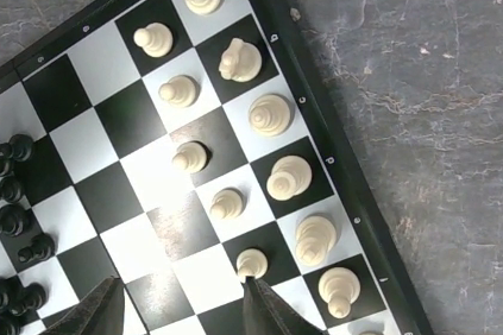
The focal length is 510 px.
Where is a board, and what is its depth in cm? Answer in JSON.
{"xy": [119, 208], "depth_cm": 28.4}
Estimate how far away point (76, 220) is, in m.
0.293
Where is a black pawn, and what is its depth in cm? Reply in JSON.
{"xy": [38, 252], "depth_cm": 29.3}
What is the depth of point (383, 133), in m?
0.250
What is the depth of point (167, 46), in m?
0.250
